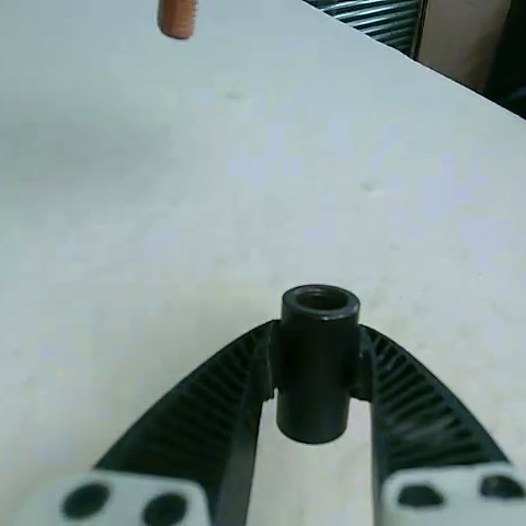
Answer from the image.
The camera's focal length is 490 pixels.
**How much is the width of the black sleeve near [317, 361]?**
2.3 cm

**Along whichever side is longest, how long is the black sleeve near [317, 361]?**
4.3 cm

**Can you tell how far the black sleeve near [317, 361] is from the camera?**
12.5 cm

